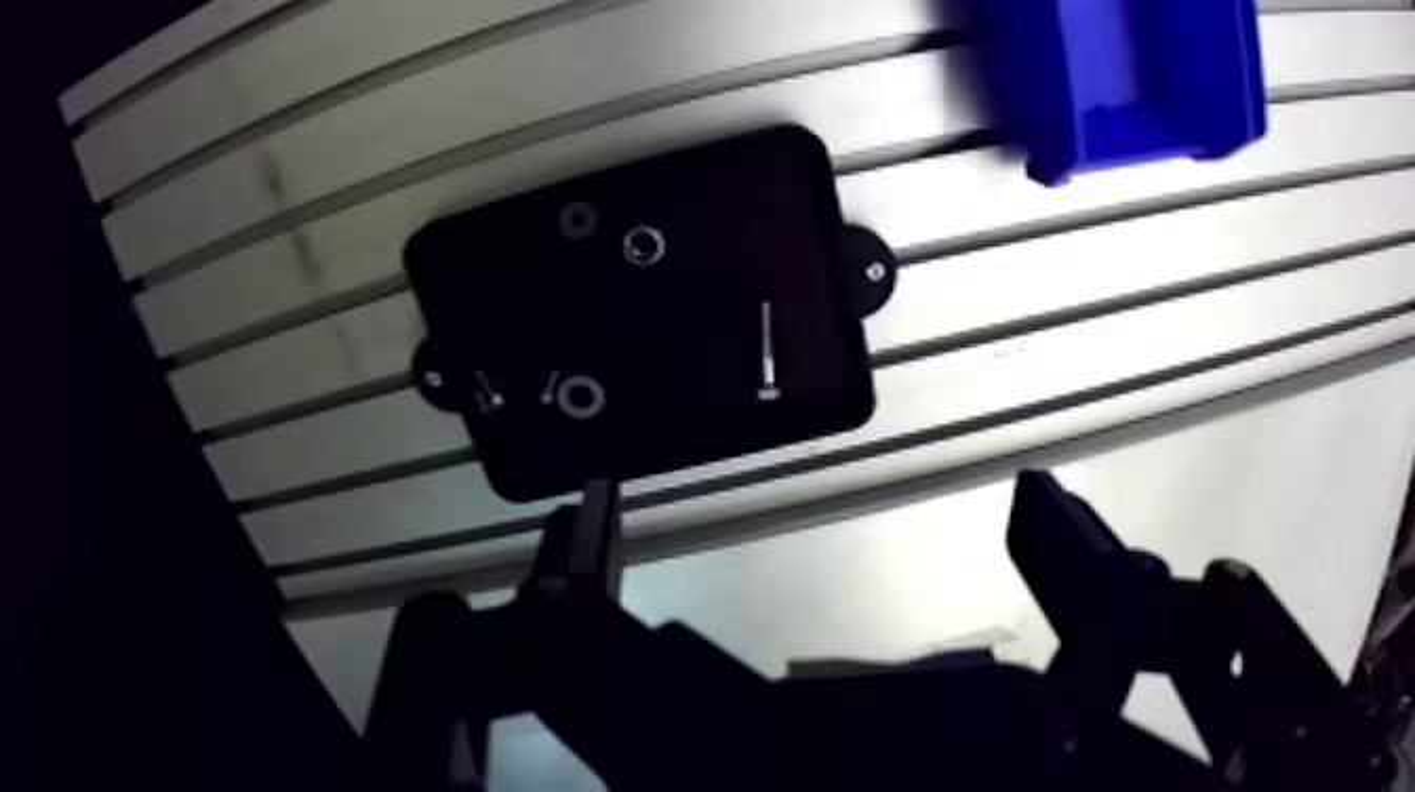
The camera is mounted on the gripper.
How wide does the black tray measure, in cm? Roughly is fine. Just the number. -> 15
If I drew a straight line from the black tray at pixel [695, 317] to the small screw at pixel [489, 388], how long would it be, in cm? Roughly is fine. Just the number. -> 11
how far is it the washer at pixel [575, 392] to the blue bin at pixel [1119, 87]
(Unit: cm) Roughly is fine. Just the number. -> 31
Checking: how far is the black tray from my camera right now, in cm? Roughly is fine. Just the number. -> 38
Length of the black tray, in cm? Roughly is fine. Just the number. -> 22
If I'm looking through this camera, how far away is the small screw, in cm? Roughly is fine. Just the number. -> 39
